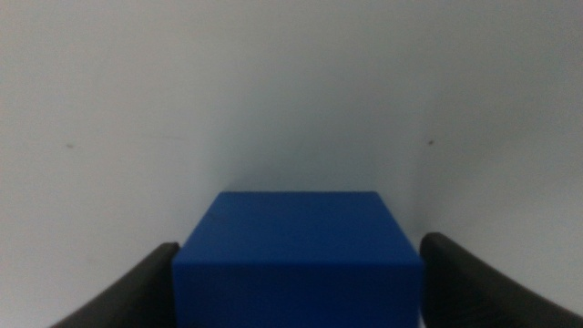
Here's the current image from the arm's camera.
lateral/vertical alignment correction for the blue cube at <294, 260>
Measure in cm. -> It needs 0.3 cm left and 1.9 cm up.
